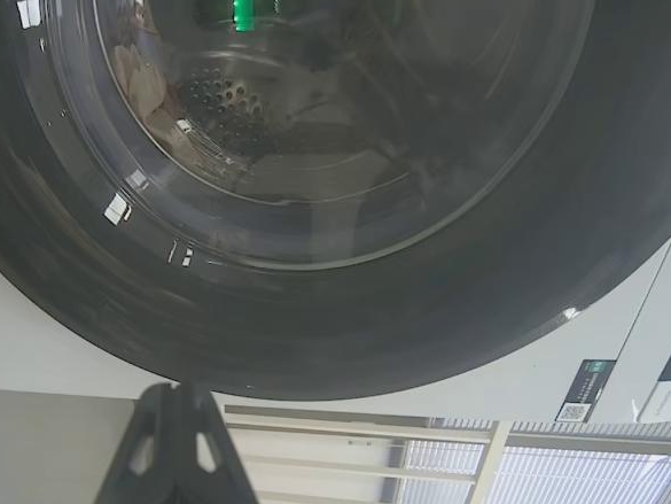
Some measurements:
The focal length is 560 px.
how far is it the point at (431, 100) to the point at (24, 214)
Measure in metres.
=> It comes to 0.260 metres.
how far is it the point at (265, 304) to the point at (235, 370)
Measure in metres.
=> It comes to 0.049 metres.
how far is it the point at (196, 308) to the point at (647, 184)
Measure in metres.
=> It comes to 0.256 metres.
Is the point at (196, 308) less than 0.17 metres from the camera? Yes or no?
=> No
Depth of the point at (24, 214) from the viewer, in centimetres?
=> 32.2 centimetres, roughly.
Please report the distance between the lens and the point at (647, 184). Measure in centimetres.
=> About 32.0 centimetres.
